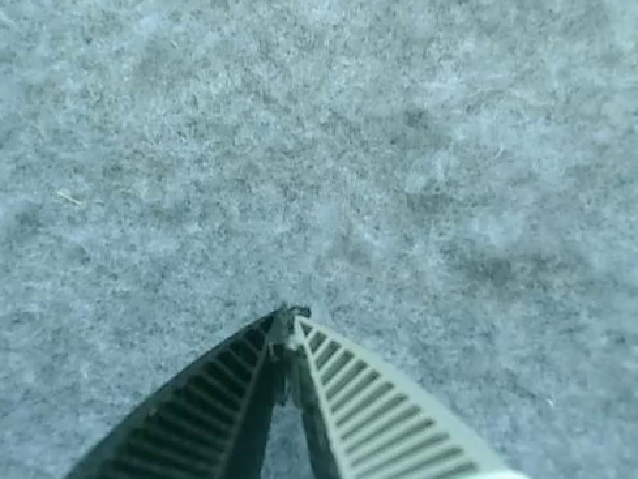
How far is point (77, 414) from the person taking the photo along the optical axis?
0.139 m

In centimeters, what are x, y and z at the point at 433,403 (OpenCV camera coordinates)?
(1.9, 2.7, 9.7)

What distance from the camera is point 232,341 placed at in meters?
0.120

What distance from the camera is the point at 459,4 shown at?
0.146 metres

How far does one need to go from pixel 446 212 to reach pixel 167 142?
7.0 cm

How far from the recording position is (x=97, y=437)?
0.138 metres

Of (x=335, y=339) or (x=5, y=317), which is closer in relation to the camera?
(x=335, y=339)

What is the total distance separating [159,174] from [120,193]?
11 mm

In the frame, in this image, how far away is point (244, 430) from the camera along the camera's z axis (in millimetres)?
100

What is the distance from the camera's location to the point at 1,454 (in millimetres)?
138

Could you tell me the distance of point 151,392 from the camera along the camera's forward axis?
138 mm

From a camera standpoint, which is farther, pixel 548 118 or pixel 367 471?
pixel 548 118

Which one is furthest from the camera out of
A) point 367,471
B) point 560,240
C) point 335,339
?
point 560,240

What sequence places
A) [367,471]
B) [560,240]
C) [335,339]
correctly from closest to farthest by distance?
[367,471] → [335,339] → [560,240]

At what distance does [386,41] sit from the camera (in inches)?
5.74

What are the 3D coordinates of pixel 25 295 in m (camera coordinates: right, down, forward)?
(-0.071, 0.014, 0.142)

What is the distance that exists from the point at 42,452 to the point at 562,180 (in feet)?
0.453

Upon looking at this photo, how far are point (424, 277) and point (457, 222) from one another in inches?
0.60

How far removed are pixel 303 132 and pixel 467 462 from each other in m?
0.087

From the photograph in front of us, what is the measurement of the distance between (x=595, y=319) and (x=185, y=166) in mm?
104

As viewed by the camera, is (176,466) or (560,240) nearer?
(176,466)

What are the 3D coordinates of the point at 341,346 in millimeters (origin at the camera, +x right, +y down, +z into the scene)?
(4, 21, 116)

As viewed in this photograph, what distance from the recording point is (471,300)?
138mm
